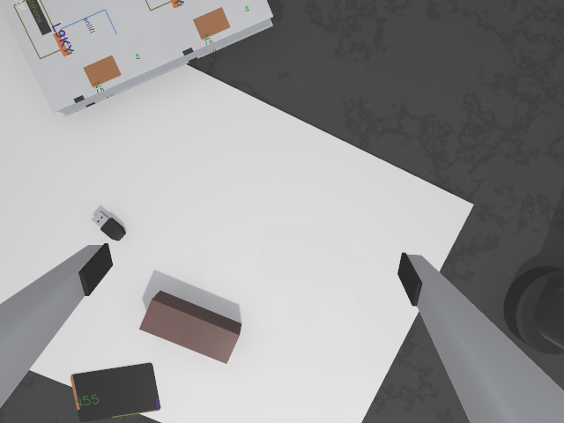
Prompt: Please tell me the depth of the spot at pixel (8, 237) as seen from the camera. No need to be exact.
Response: 35 cm.

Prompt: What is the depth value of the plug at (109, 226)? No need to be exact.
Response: 34 cm.

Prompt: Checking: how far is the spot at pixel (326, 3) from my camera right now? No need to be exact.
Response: 34 cm.

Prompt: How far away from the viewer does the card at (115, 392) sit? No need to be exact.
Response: 37 cm.

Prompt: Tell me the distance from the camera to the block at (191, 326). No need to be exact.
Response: 34 cm.

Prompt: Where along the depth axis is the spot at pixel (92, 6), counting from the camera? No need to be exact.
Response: 31 cm.

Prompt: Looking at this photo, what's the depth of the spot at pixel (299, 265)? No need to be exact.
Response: 37 cm.

